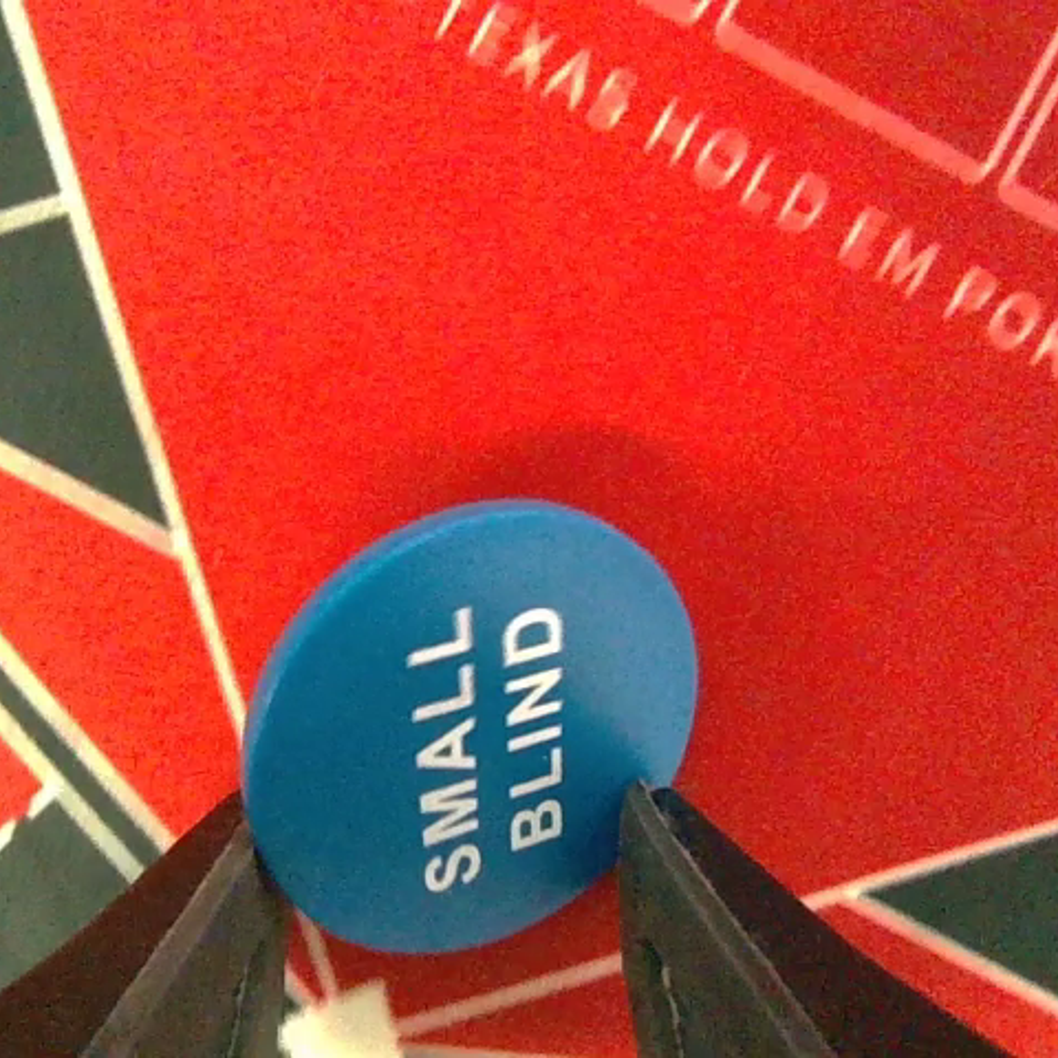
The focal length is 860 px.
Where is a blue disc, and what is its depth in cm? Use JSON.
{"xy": [466, 704], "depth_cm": 8.1}
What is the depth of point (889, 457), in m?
0.098
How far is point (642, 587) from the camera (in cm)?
8.4
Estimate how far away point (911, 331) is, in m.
0.097
